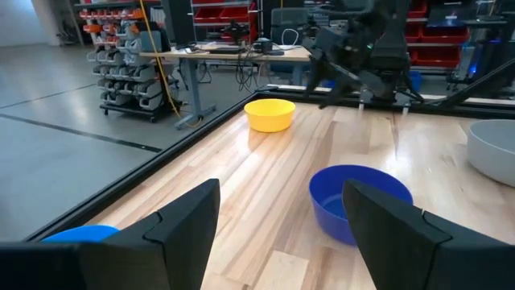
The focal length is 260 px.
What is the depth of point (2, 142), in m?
2.43
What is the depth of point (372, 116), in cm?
66.4
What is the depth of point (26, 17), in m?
5.04
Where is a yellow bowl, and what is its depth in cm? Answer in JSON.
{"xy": [269, 120], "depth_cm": 57.6}
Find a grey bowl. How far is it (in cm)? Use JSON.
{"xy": [492, 135], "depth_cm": 47.2}
